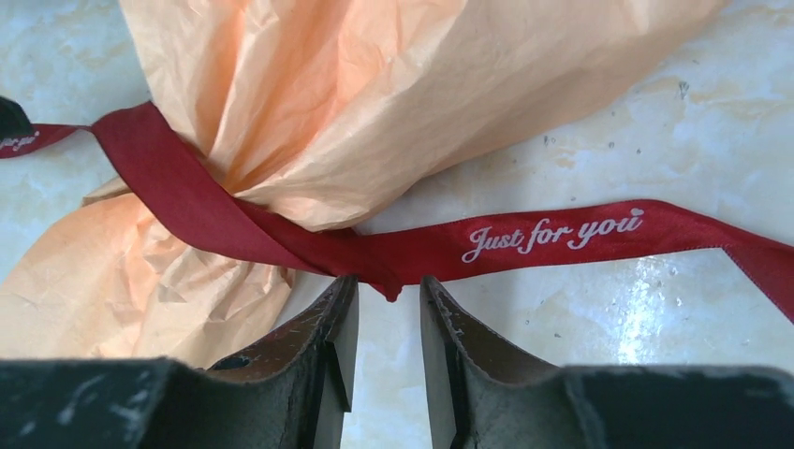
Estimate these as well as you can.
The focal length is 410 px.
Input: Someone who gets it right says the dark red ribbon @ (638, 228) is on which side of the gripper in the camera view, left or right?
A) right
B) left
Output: A
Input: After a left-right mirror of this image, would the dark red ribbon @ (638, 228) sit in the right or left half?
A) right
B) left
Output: B
